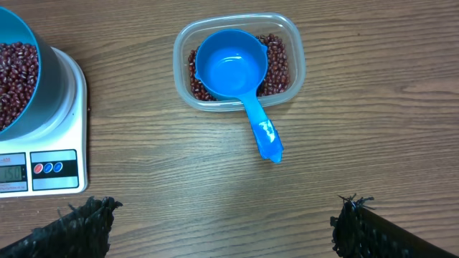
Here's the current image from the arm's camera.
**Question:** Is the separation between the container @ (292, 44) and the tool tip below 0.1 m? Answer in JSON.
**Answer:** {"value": false}

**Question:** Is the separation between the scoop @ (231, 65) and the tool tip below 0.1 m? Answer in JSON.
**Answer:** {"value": false}

